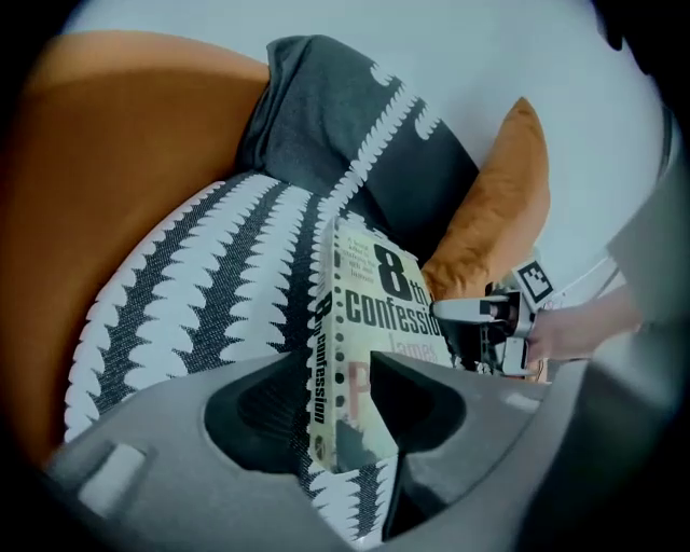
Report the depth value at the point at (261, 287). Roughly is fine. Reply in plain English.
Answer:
The distance between the lens and the point at (261, 287) is 138 mm.
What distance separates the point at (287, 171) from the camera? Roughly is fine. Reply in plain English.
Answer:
The distance from the camera to the point at (287, 171) is 284 mm.
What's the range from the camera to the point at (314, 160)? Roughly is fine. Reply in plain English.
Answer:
Relative to the camera, the point at (314, 160) sits at a depth of 278 mm.
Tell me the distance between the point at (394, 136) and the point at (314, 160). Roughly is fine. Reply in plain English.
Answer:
A string stretched from the point at (394, 136) to the point at (314, 160) would measure 170 mm.
